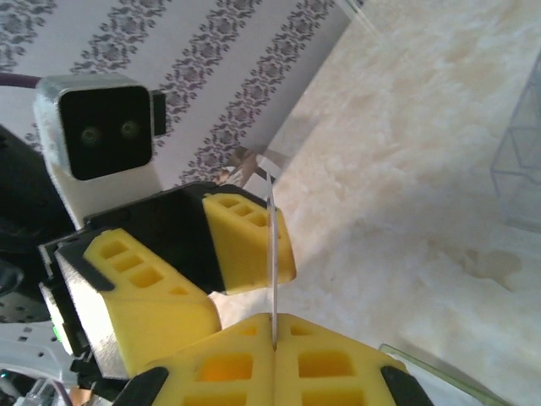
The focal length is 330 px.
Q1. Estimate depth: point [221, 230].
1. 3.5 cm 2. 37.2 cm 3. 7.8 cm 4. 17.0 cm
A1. 4

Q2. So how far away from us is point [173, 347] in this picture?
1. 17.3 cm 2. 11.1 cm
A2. 2

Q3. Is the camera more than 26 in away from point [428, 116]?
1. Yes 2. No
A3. 2

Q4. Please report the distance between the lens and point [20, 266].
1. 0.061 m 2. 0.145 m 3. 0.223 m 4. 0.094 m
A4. 3

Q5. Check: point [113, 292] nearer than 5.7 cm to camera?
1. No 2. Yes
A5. 1

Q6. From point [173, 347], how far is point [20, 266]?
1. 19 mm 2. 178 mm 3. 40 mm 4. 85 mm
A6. 2

